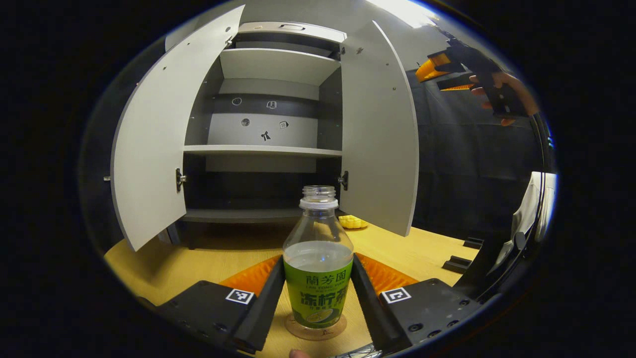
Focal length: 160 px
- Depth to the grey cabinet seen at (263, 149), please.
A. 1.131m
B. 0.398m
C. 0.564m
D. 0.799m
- B. 0.398m
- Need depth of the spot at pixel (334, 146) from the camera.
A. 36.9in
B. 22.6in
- B. 22.6in
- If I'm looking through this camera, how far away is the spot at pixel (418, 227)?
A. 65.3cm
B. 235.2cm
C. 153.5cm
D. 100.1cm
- D. 100.1cm
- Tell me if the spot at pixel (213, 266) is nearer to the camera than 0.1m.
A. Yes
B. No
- B. No
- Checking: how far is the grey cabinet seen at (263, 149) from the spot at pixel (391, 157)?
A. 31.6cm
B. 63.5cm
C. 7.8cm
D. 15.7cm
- A. 31.6cm
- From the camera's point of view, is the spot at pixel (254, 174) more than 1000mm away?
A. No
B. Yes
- A. No
